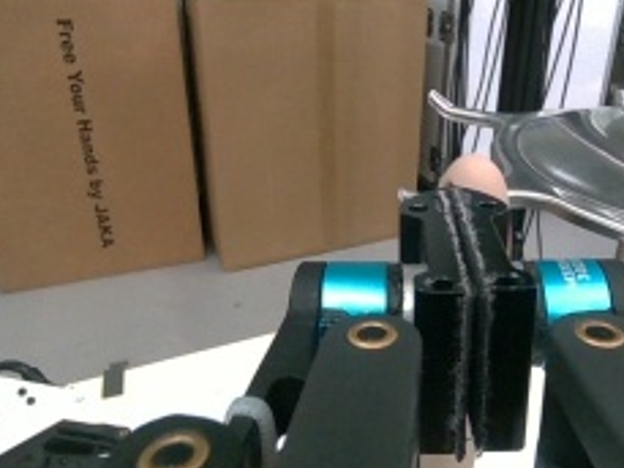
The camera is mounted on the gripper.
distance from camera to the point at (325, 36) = 181.9 cm
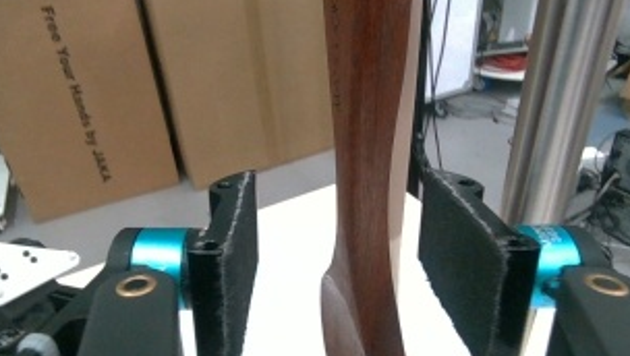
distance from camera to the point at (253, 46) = 183.7 cm
